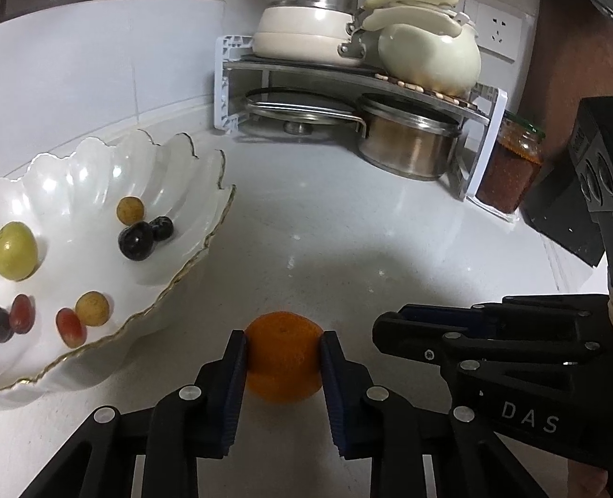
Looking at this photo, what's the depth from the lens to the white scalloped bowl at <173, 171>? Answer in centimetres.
23.3 centimetres
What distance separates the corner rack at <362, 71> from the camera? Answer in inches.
13.3 inches
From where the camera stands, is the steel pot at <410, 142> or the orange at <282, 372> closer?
the orange
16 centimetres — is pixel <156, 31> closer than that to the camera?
no
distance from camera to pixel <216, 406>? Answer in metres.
0.071 metres
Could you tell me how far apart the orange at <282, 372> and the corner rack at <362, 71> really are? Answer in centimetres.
38.2 centimetres
